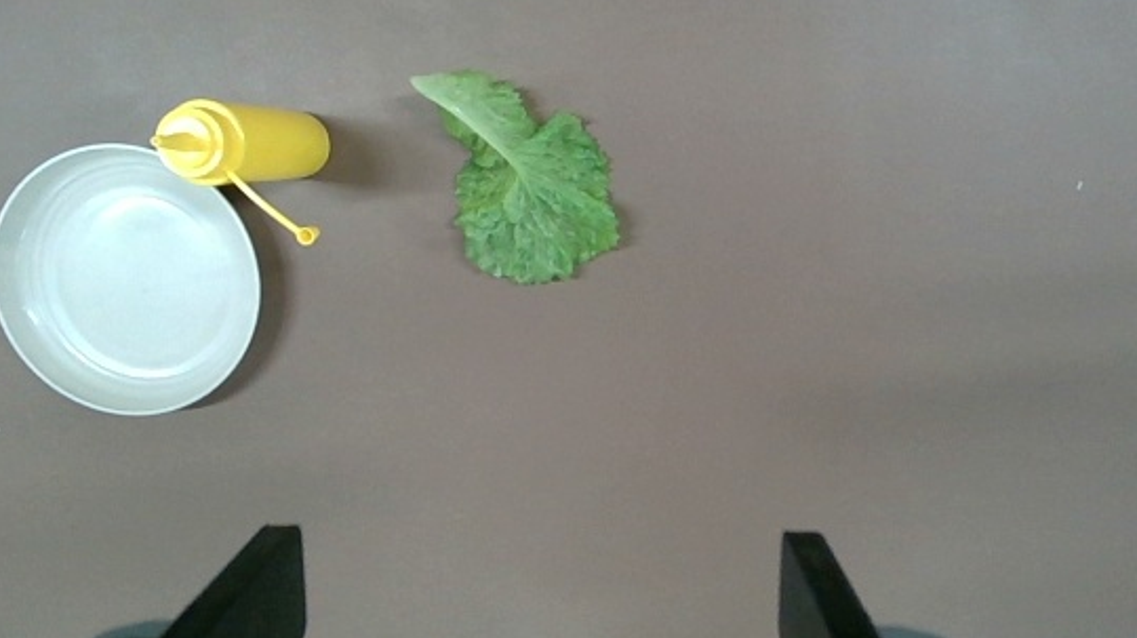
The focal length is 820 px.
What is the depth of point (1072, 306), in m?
0.580
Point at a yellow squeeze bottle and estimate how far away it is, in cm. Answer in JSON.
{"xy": [211, 144], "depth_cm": 43.9}
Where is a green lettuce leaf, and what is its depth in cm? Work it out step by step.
Pixel: (535, 198)
Edge pixels: (496, 78), (558, 278)
Span in pixels = √((558 − 496)² + (278 − 78)²) = 209 px
True span ≈ 14.5 cm
Distance = focal length × true span ÷ span in pixels = 820 × 14.5 ÷ 209 = 56.9 cm
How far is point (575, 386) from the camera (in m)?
0.604
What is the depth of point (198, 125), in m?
0.437
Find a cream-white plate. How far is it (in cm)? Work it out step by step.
Pixel: (123, 266)
Edge pixels: (3, 210), (243, 354)
Span in pixels = √((243 − 3)² + (354 − 210)²) = 280 px
True span ≈ 19.8 cm
Distance = focal length × true span ÷ span in pixels = 820 × 19.8 ÷ 280 = 58.0 cm
